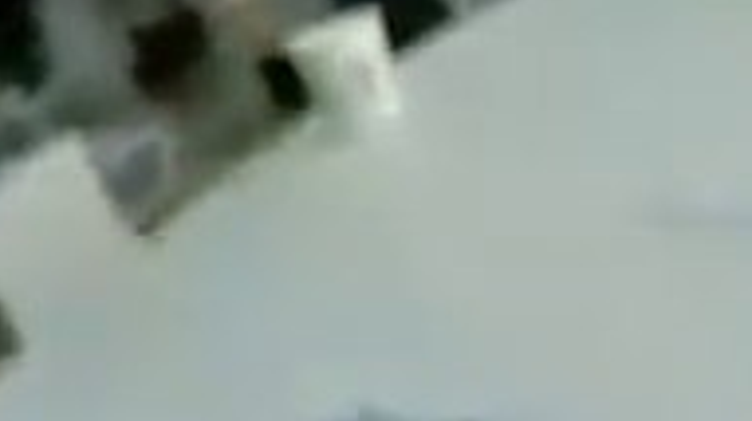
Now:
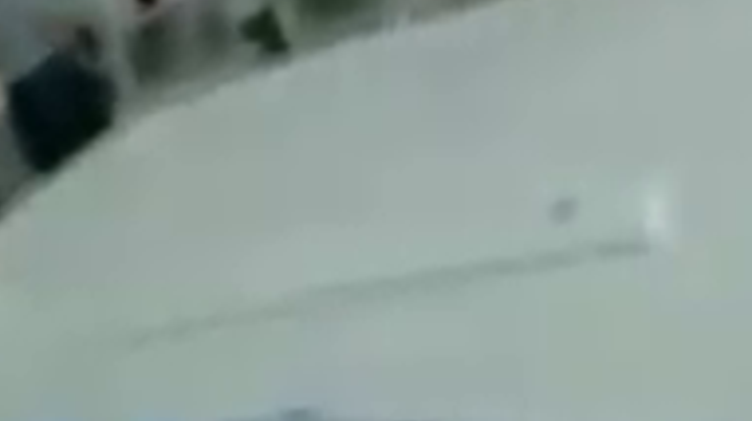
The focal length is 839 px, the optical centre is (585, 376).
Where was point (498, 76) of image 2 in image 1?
out of view
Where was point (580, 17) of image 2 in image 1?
out of view
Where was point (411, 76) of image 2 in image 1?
out of view
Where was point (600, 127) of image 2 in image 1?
out of view
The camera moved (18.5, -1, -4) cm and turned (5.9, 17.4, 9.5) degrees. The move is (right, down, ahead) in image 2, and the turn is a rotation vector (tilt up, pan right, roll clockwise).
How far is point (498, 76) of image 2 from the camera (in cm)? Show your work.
Same point in image 1: out of view, so can't triangulate
Depth by eye ~ 53.0 cm
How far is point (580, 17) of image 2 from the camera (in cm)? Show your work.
Same point in image 1: out of view, so can't triangulate
Depth by eye ~ 62.3 cm
